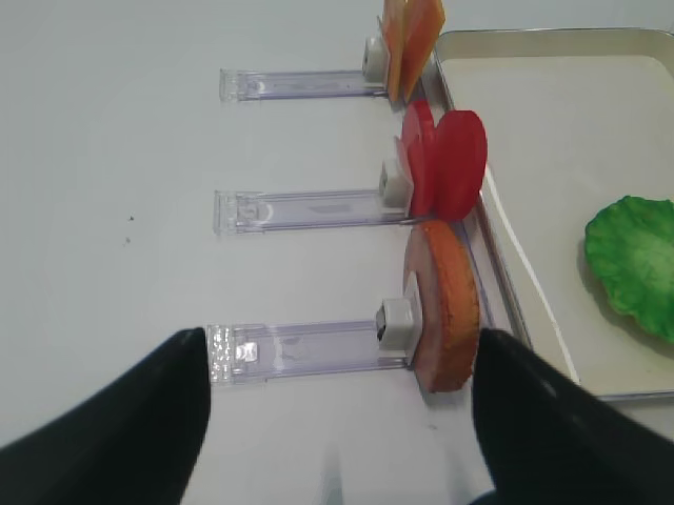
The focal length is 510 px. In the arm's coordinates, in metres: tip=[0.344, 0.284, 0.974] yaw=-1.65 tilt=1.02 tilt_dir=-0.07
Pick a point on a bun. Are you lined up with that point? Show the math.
Bun: pixel (448, 309)
Where the gripper would land if it went straight down: (338, 502)
Gap right in the picture: about 0.053 m
Gap up in the picture: about 0.068 m
Picture right, in the arm's axes = (cos(yaw), sin(yaw)) = (cos(-1.65), sin(-1.65)) = (-0.079, -0.997)
Picture up, in the arm's axes = (-sin(yaw), cos(yaw)) = (0.997, -0.079)
Move = gap right * picture right + gap up * picture up = 0.053 * (-0.079, -0.997) + 0.068 * (0.997, -0.079) = (0.064, -0.058) m
Target = tip + move = (0.344, 0.284) + (0.064, -0.058) = (0.408, 0.226) m
Distance to move = sqrt(0.064^2 + (-0.058)^2) = 0.086 m
Lined up (within 0.02 m)? 0.086 >= 0.02, so no
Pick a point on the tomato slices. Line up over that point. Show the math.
Tomato slices: pixel (453, 162)
Where the gripper would land if it went straight down: (338, 502)
Gap right in the picture: about 0.076 m
Gap up in the picture: about 0.189 m
Picture right, in the arm's axes = (cos(yaw), sin(yaw)) = (cos(-1.65), sin(-1.65)) = (-0.079, -0.997)
Picture up, in the arm's axes = (-sin(yaw), cos(yaw)) = (0.997, -0.079)
Move = gap right * picture right + gap up * picture up = 0.076 * (-0.079, -0.997) + 0.189 * (0.997, -0.079) = (0.182, -0.091) m
Target = tip + move = (0.344, 0.284) + (0.182, -0.091) = (0.526, 0.193) m
Distance to move = sqrt(0.182^2 + (-0.091)^2) = 0.203 m
Lined up already (within 0.02 m)? 0.203 >= 0.02, so no
